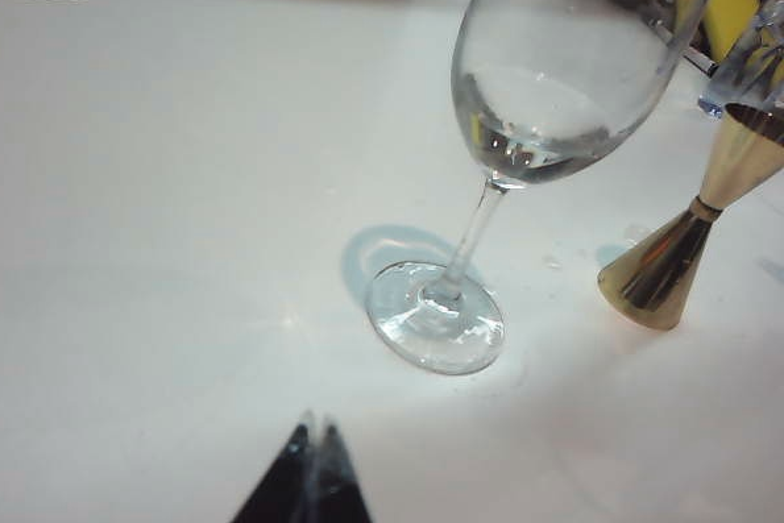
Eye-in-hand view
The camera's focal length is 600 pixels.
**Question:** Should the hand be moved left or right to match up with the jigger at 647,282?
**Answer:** right

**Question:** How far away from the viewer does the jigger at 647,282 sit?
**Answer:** 0.345 m

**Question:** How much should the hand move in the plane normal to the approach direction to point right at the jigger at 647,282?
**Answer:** right: 0.164 m, down: 0.125 m

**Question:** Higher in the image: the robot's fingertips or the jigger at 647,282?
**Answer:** the jigger at 647,282

